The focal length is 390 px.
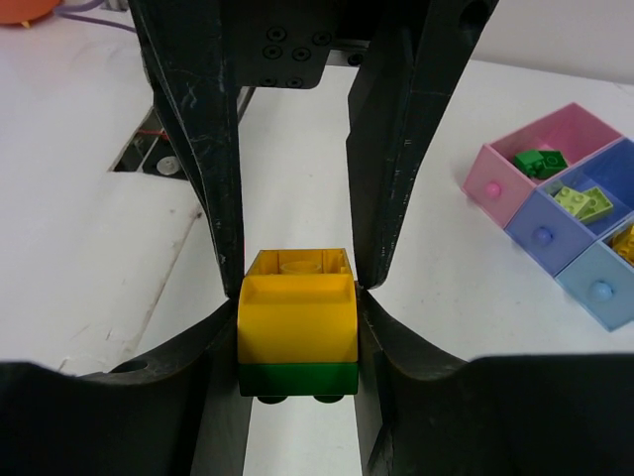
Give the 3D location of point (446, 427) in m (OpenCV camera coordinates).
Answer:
(0.015, 0.022, 0.045)

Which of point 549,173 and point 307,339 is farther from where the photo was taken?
point 549,173

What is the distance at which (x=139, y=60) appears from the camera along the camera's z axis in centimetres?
61.4

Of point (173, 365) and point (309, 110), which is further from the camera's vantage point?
point (309, 110)

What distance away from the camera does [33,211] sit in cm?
44.4

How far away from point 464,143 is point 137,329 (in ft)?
1.530

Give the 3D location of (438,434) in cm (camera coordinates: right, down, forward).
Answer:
(1.5, 2.4, 4.8)

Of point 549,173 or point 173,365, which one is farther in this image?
point 549,173

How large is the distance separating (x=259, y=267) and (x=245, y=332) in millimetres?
34

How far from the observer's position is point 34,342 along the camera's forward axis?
1.182ft

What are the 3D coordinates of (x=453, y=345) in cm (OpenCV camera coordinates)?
(13.0, 10.2, 37.9)

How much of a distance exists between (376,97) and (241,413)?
10.0cm

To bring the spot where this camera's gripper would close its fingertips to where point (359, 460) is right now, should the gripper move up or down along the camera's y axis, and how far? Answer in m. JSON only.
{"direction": "down", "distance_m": 0.162}

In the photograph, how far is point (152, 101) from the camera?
0.563 meters

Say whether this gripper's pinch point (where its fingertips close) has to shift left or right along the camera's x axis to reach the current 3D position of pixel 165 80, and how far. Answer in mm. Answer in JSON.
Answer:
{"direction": "left", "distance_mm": 29}

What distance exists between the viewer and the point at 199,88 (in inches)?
3.50

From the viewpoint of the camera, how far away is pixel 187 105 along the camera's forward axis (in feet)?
0.296

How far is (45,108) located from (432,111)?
62.4 cm

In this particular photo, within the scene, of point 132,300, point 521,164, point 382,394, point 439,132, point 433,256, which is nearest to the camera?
point 382,394

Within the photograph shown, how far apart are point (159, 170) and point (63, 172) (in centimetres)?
11.9

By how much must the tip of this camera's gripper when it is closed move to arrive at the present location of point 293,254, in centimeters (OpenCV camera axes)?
(-0.4, -1.4, -0.1)

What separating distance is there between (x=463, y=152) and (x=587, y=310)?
247 millimetres

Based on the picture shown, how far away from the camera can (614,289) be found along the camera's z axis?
370 mm

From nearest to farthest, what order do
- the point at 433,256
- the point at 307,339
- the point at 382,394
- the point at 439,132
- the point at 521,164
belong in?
the point at 382,394 → the point at 307,339 → the point at 433,256 → the point at 521,164 → the point at 439,132

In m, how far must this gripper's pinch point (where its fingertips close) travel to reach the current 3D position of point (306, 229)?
0.300

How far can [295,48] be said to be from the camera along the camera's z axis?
5.18 inches

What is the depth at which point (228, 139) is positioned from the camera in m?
0.096
